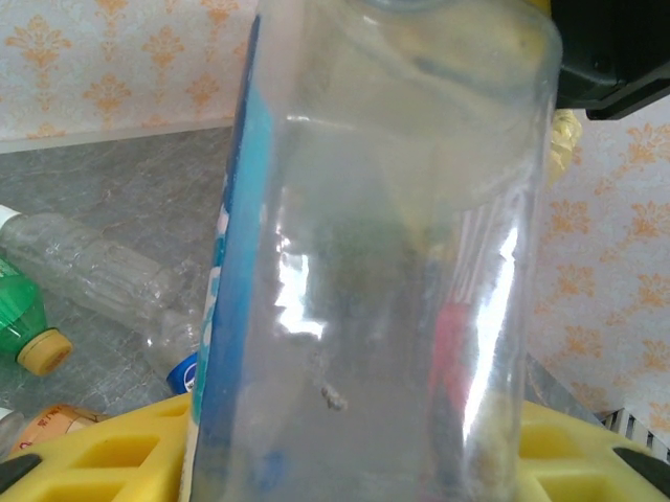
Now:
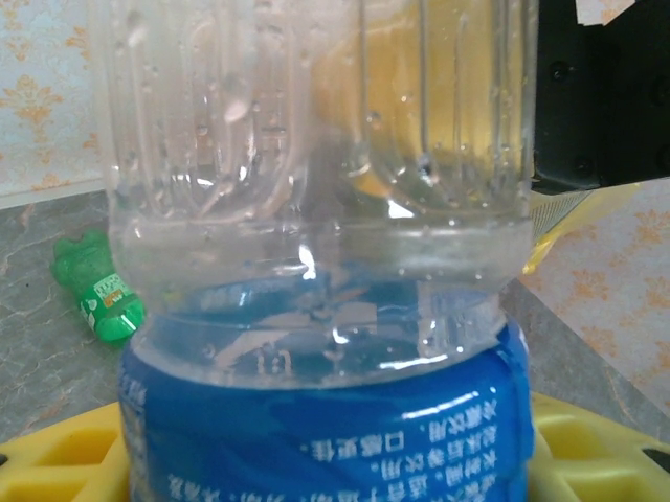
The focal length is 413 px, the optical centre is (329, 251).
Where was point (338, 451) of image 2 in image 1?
moved
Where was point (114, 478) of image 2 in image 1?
on the gripper
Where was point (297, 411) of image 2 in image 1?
moved
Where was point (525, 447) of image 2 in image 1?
on the gripper
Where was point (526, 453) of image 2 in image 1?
on the gripper
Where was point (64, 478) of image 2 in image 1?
on the gripper
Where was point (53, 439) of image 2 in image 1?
on the gripper
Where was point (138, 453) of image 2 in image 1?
on the gripper
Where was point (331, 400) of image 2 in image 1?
moved
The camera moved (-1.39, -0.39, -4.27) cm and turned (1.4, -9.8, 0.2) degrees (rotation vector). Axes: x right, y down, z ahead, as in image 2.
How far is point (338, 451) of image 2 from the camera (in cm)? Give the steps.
Match in image 1: it moved, so can't triangulate
Depth ≈ 3.7 cm
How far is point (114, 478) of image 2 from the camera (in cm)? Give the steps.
Match in image 1: it moves with the camera, so can't triangulate
Depth ≈ 5.8 cm
